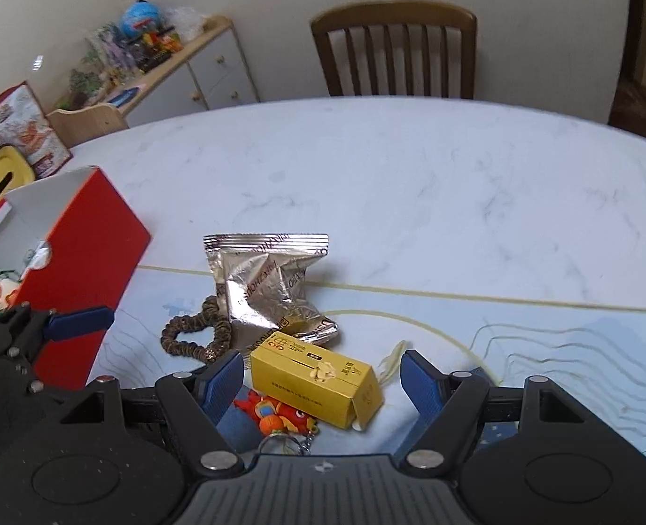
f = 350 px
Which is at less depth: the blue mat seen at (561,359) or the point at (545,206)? blue mat seen at (561,359)
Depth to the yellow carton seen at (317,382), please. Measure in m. 0.189
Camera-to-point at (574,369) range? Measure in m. 0.191
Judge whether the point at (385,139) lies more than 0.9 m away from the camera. nope
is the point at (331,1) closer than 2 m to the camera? yep
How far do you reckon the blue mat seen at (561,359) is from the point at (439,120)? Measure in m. 0.303
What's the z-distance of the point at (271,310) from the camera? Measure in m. 0.233
